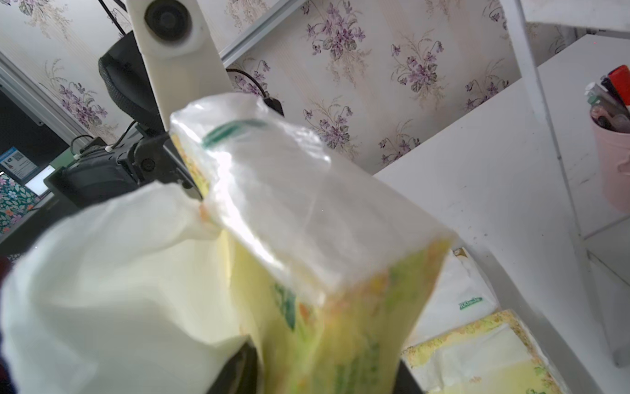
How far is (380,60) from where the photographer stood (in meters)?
0.673

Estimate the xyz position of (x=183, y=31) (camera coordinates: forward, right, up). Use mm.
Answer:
(154, -68, 80)

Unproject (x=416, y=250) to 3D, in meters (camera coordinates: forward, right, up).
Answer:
(0.058, 0.019, -0.009)

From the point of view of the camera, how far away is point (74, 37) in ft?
1.910

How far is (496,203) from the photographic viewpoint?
486mm

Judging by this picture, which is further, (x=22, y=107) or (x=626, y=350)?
(x=22, y=107)

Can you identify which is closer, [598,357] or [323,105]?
[598,357]

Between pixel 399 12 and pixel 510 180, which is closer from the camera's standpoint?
pixel 510 180

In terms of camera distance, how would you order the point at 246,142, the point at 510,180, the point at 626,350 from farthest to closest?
the point at 510,180 > the point at 626,350 > the point at 246,142

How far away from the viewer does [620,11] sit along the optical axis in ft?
0.326

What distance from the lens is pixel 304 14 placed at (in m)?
0.614

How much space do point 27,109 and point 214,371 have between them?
851mm

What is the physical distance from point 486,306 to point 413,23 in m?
0.539

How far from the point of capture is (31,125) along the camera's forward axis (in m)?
0.673

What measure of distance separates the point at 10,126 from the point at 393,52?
86.5 centimetres

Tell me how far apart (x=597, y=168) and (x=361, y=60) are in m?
0.443

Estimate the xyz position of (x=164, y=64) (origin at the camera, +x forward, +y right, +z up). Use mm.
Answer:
(157, -79, 65)

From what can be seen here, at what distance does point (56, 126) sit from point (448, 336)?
0.815 meters

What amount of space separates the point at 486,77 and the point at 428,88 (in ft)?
0.439

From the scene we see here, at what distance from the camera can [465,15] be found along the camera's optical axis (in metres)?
0.641

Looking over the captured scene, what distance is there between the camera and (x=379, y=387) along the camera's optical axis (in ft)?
0.219

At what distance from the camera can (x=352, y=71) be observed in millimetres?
679

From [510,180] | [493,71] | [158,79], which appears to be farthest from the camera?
[493,71]
